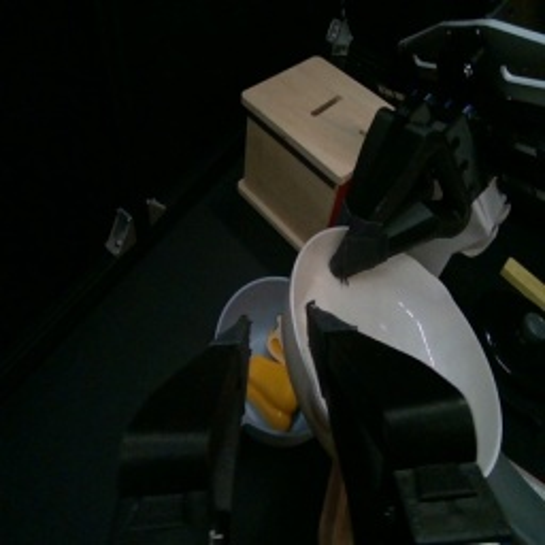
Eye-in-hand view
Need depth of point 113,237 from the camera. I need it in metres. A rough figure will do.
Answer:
I'd say 0.34 meters.
